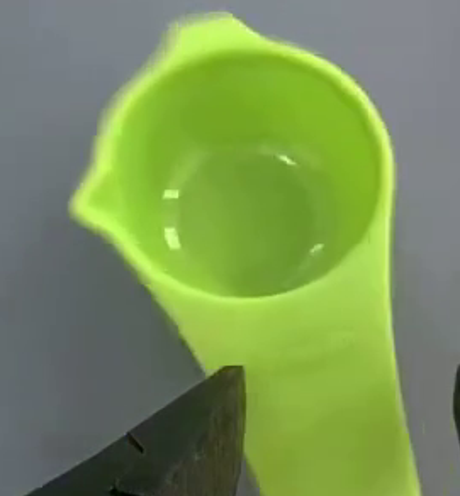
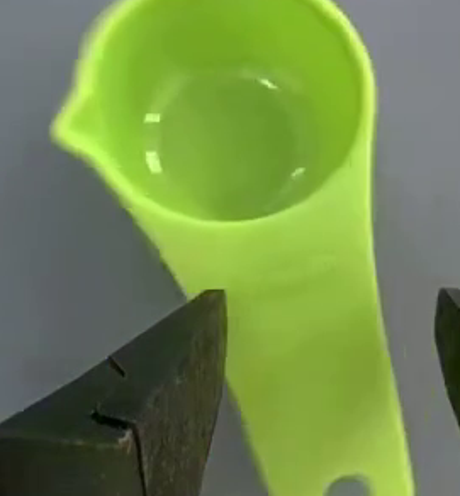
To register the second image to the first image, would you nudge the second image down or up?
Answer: down
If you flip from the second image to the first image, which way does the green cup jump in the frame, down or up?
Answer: down
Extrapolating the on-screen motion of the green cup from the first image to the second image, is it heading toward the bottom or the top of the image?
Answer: the top
